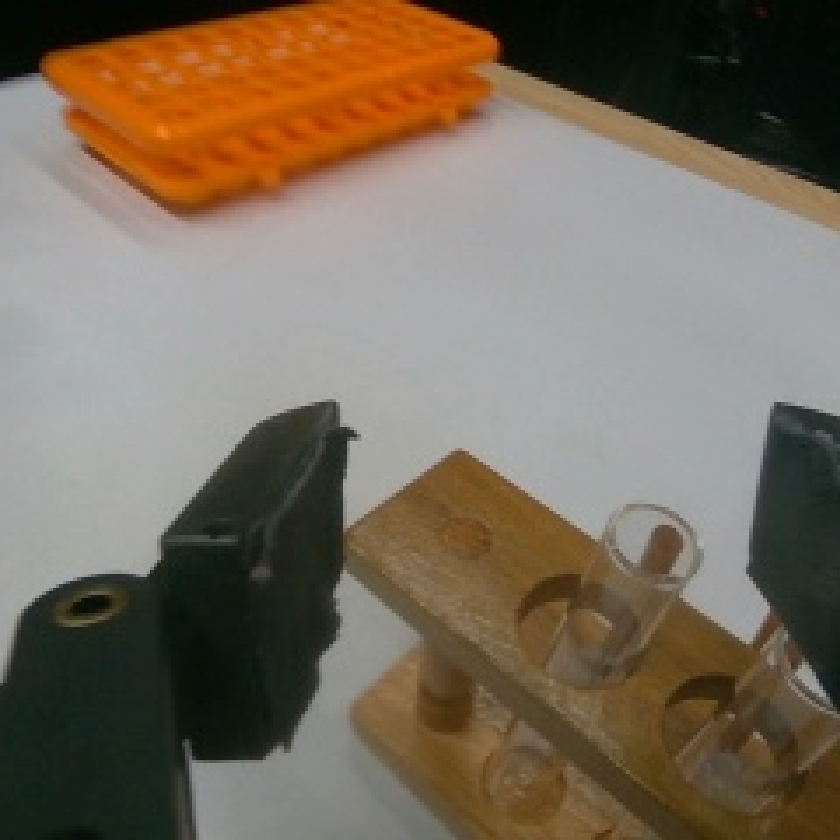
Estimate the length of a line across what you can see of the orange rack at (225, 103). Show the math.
Actual size ≈ 24.7 cm
Opposite edges: (81, 137), (496, 54)
Apparent size = √((496 − 81)² + (137 − 54)²) = 423 px
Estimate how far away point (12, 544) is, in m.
0.237
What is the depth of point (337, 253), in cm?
37.1
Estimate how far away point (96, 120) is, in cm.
39.8
